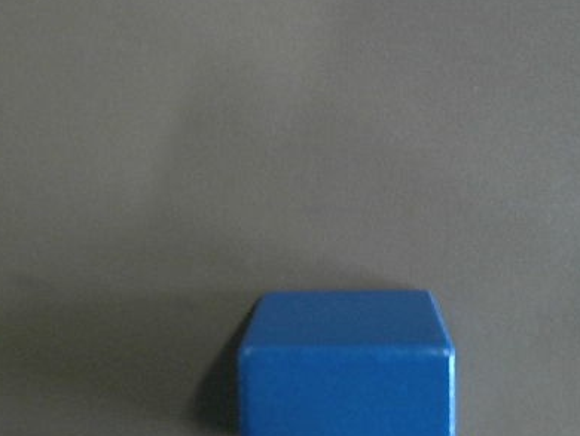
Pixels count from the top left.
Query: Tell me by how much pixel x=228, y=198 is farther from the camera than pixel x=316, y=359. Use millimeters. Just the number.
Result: 45
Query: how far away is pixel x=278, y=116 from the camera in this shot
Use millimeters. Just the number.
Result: 201
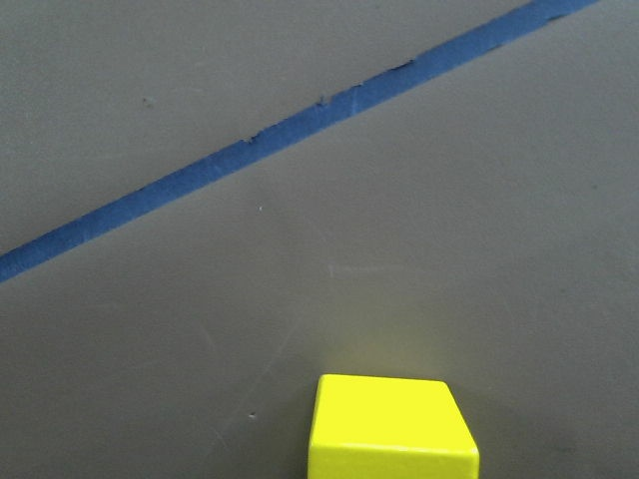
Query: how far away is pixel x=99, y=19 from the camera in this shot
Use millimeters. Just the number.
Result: 174
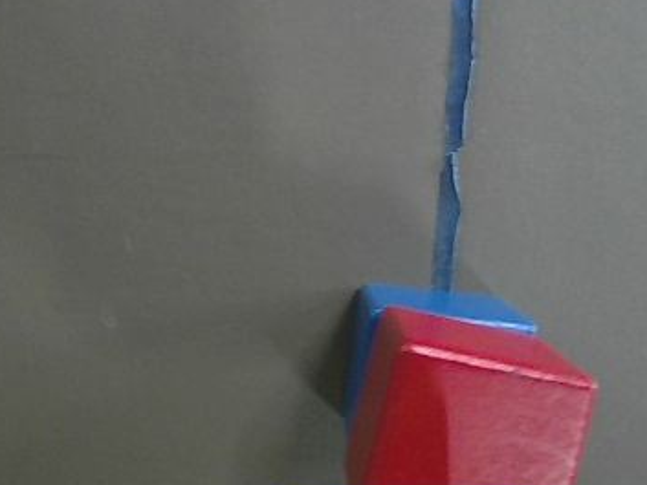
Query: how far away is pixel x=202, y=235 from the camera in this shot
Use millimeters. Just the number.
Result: 295
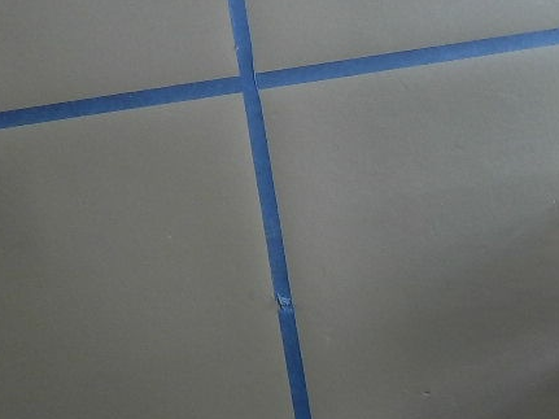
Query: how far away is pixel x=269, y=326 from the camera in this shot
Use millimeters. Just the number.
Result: 361
